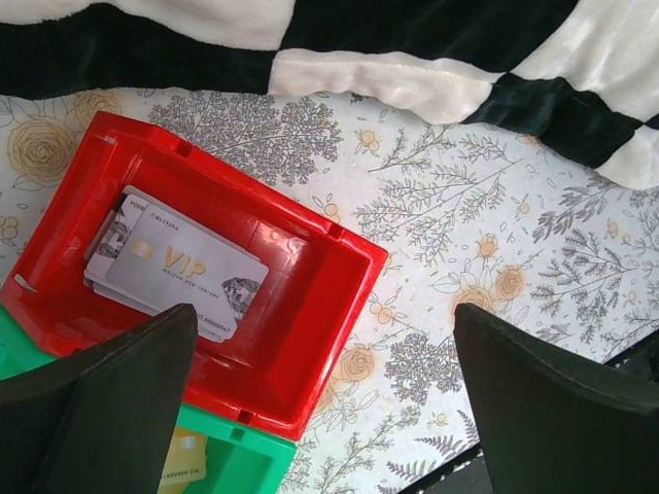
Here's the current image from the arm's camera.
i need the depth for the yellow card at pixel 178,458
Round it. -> 29 centimetres.
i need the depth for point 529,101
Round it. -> 32 centimetres.
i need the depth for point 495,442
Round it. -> 11 centimetres.
